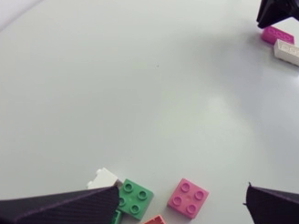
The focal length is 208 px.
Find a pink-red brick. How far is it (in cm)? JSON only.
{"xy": [188, 198], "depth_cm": 19.9}
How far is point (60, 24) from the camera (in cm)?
33.4
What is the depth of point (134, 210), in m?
0.191
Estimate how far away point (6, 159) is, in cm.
21.5
